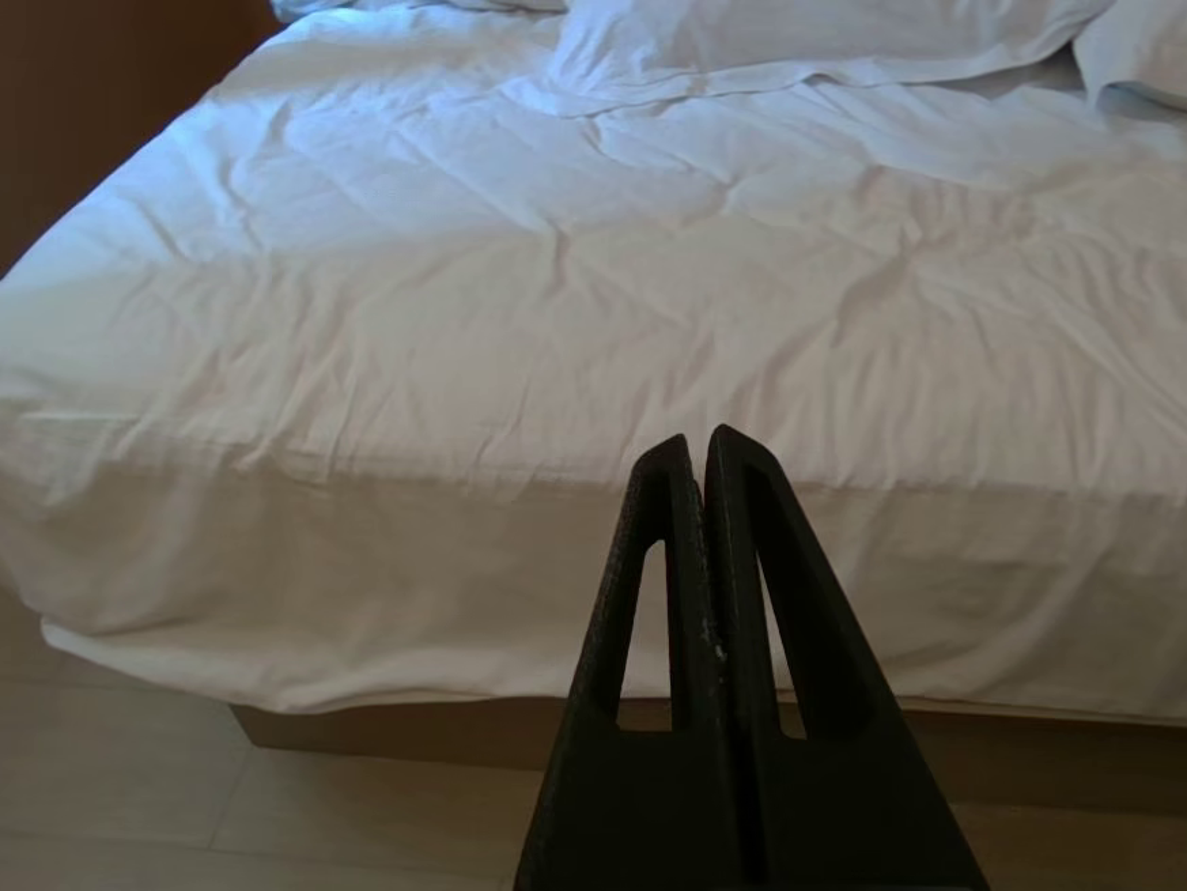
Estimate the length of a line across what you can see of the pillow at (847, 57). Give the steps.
Physical size ~ 60.3 cm
Edge pixels: (552, 57), (1044, 57)
Size in pixels = 1044 - 552 = 492 px
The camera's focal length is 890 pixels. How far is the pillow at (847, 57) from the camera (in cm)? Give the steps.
Depth = focal length * physical size / size in pixels = 890 * 60.3 / 492 = 109.1 cm
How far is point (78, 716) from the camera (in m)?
1.22
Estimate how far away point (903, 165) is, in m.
0.92
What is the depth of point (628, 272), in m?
0.78
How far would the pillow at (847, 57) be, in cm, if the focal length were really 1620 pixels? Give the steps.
Depth = focal length * physical size / size in pixels = 1620 * 60.3 / 492 = 198.5 cm
